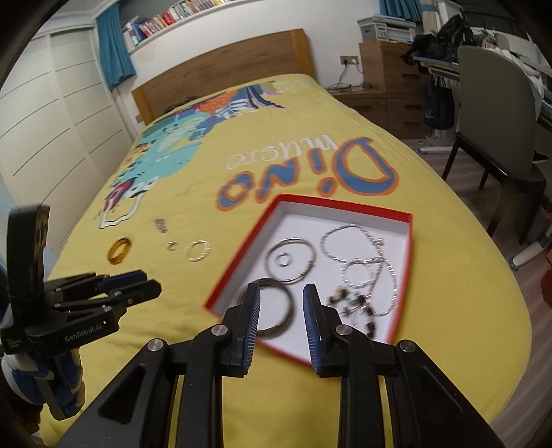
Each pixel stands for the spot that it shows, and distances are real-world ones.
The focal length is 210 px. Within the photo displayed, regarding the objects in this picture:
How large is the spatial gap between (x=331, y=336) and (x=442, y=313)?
199 millimetres

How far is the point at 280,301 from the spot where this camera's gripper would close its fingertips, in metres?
0.127

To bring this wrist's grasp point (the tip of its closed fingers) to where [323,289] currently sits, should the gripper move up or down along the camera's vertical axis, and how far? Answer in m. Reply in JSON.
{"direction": "down", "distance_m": 0.028}

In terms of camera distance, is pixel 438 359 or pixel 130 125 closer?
pixel 438 359

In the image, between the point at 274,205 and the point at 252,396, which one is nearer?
the point at 252,396

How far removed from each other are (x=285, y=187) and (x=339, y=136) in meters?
0.255

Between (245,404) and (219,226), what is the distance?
283 mm

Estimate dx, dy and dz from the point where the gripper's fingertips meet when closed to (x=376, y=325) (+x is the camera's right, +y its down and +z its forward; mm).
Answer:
(101, 60, 68)

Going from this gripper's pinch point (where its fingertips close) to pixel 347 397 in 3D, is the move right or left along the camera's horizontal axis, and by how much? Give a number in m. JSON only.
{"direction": "right", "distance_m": 0.019}

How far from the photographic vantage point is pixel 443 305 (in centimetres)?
18.4

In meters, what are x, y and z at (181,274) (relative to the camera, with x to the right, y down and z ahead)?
(-0.159, 0.062, 0.309)

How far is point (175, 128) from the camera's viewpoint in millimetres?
1114

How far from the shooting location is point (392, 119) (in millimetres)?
1310

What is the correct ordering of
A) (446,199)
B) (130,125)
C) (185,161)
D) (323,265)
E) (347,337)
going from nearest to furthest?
1. (347,337)
2. (323,265)
3. (446,199)
4. (185,161)
5. (130,125)

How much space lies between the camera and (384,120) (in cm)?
132.6

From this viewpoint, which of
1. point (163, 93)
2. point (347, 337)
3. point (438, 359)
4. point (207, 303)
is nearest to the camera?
point (347, 337)

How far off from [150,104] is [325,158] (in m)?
1.886

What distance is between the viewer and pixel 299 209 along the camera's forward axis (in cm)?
32.8

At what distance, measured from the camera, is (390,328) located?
0.609 ft

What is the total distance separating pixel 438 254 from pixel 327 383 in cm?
21.3

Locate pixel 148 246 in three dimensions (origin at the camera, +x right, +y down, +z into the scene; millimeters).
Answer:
(-275, 22, 380)

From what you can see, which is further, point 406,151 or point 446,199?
point 406,151

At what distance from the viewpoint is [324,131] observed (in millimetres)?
545

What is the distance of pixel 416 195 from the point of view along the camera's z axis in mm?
309

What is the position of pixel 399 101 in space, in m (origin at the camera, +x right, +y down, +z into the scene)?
(0.904, -1.019, 1.197)

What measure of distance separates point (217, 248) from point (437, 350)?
334 millimetres

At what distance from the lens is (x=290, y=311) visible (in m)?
0.236
